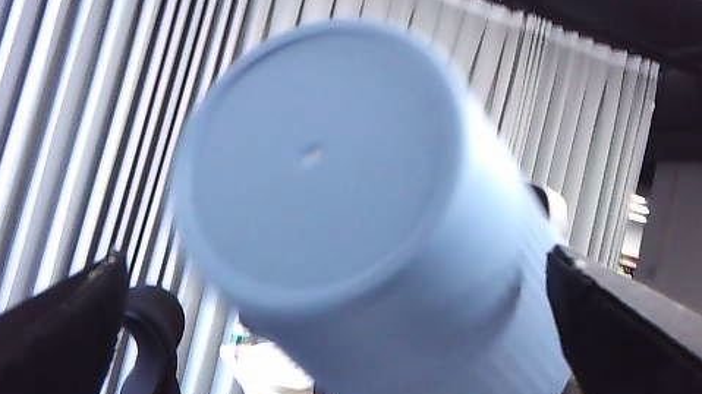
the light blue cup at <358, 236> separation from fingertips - 2.2cm
